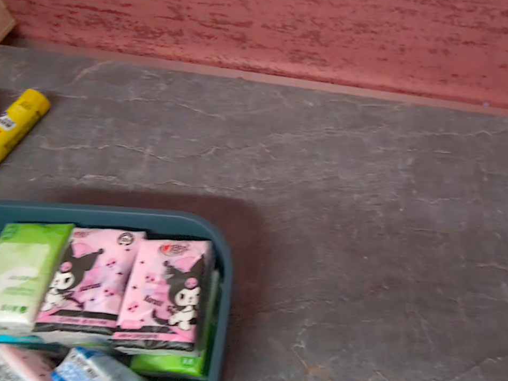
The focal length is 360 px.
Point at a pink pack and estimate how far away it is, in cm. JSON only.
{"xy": [160, 312], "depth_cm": 23.9}
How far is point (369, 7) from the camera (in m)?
0.387
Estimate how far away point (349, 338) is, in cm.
29.2
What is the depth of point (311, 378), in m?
0.277
